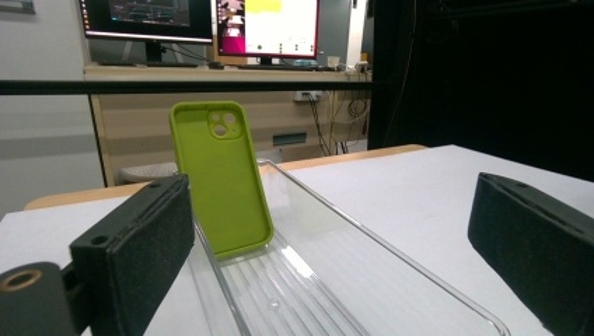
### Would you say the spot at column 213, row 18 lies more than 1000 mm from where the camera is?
Yes

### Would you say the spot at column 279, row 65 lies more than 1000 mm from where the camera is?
Yes

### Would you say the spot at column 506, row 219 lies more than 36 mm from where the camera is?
Yes

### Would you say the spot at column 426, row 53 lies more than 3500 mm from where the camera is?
No

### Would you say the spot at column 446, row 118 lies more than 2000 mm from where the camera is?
No

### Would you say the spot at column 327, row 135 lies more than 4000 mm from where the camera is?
No

